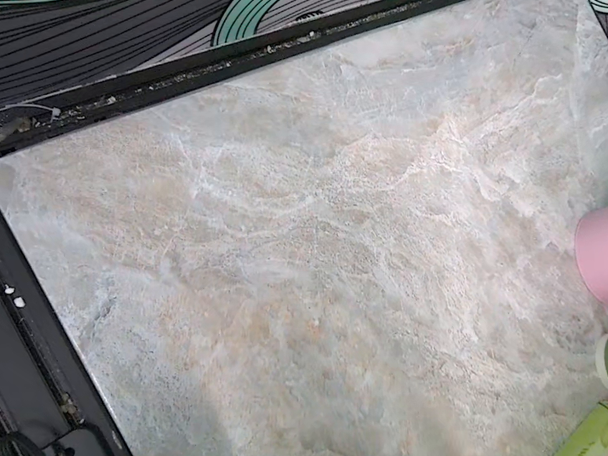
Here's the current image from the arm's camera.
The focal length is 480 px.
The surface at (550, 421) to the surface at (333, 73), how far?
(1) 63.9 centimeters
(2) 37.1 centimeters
2
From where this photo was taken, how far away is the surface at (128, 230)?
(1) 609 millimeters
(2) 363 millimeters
2
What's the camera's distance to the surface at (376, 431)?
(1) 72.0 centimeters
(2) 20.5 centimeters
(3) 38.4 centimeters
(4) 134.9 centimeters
3
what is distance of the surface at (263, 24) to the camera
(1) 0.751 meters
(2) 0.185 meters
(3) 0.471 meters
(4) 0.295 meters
3
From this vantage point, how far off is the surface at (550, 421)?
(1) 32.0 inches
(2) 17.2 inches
2
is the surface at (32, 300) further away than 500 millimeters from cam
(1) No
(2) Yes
1
